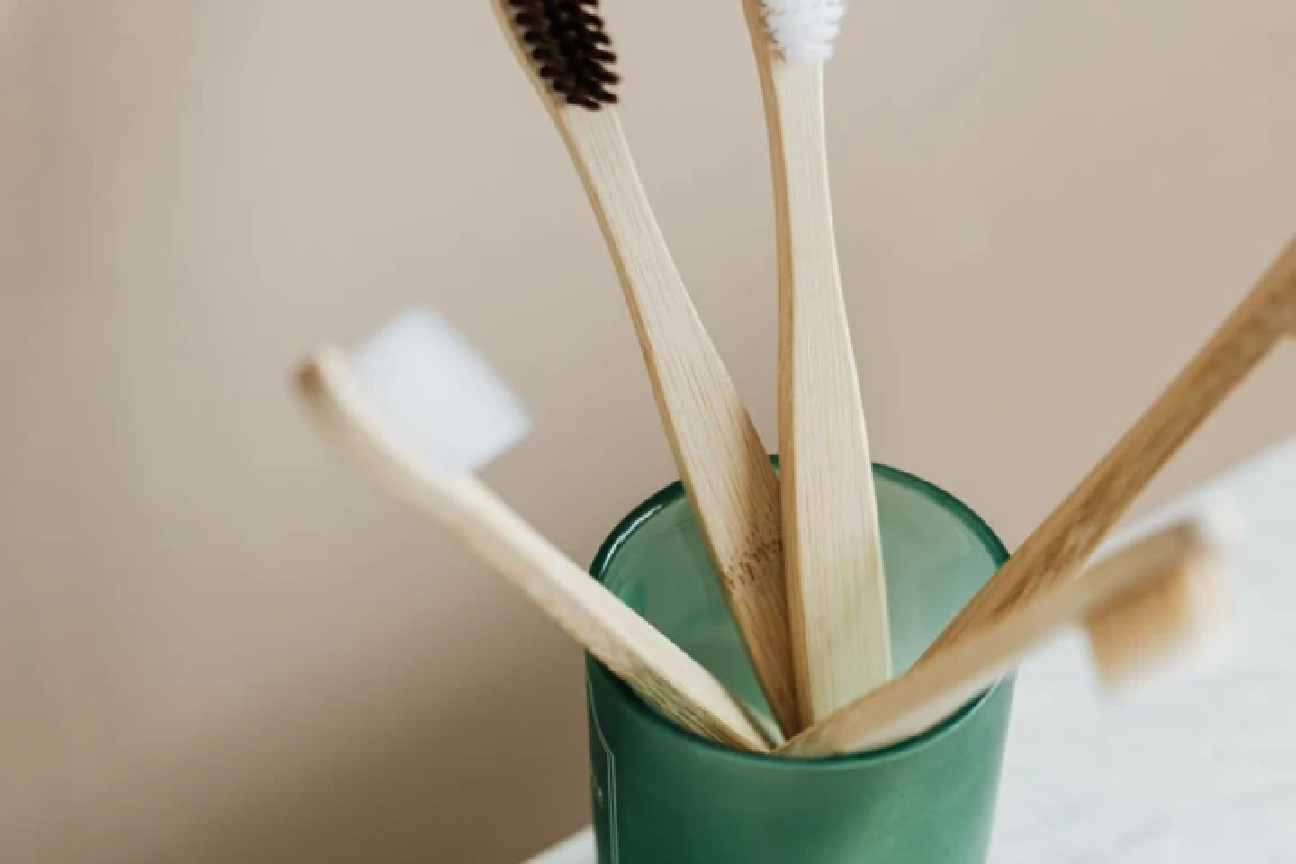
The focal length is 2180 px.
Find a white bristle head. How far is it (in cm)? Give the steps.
Pixel: (438, 393)
Endpoints: (371, 335), (504, 450)
Span in pixels = sqrt((504 - 371)^2 + (450 - 335)^2) = 176 px
Actual span: about 2.3 cm
Depth = focal length * actual span / span in pixels = 2180 * 2.3 / 176 = 28.5 cm
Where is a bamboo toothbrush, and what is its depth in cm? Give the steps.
Pixel: (431, 470)
Endpoints: (337, 348), (740, 747)
Span in pixels = sqrt((740 - 337)^2 + (747 - 348)^2) = 567 px
Actual span: about 7.6 cm
Depth = focal length * actual span / span in pixels = 2180 * 7.6 / 567 = 29.2 cm
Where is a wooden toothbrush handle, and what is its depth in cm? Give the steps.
Pixel: (821, 425)
Endpoints: (794, 63), (843, 701)
Span in pixels = sqrt((843 - 794)^2 + (701 - 63)^2) = 640 px
Actual span: about 11.0 cm
Depth = focal length * actual span / span in pixels = 2180 * 11.0 / 640 = 37.5 cm
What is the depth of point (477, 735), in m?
0.518
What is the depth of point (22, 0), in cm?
35.9
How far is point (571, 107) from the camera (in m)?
0.361
